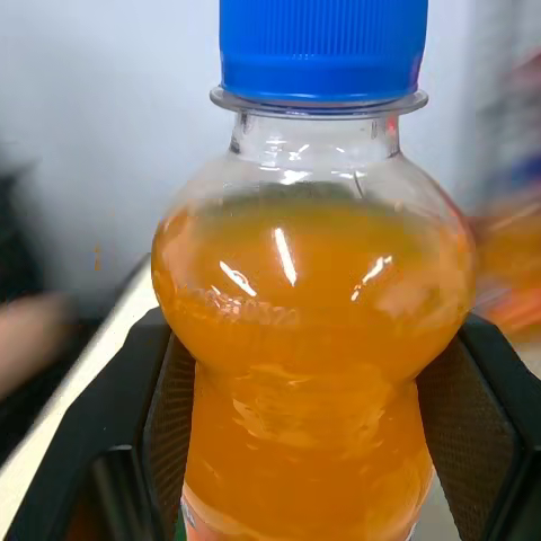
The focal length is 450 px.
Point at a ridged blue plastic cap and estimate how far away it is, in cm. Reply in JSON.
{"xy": [324, 47], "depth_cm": 5.6}
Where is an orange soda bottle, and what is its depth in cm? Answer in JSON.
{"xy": [310, 339], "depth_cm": 6.4}
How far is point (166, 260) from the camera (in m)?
0.070
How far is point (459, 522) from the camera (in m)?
0.070
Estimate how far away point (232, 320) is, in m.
0.065
